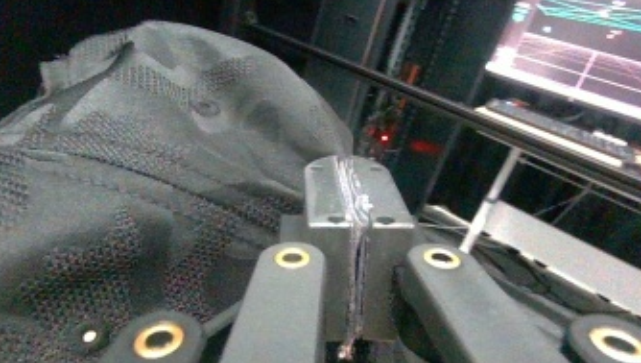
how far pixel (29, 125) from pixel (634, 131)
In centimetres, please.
I'd say 171.0 cm.
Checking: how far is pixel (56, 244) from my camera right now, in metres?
Roughly 0.082 m.
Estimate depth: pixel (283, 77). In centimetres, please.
It's 14.6 cm away.
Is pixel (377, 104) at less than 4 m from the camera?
yes
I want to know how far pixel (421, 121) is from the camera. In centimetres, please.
Approximately 199.6 cm.
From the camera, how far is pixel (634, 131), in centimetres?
Approximately 140.3 cm.
